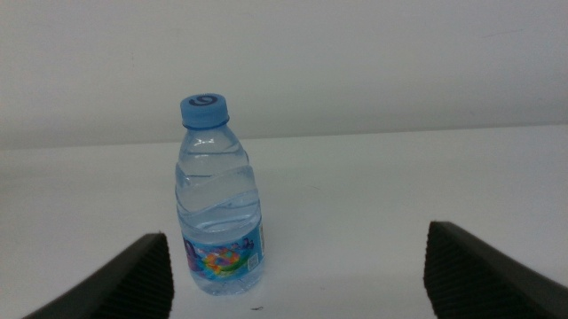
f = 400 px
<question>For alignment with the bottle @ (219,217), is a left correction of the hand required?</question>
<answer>Yes</answer>
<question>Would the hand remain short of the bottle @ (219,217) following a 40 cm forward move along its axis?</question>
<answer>No</answer>
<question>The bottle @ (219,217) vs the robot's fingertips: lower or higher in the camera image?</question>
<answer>Higher</answer>
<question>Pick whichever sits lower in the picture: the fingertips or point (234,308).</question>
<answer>Point (234,308)</answer>
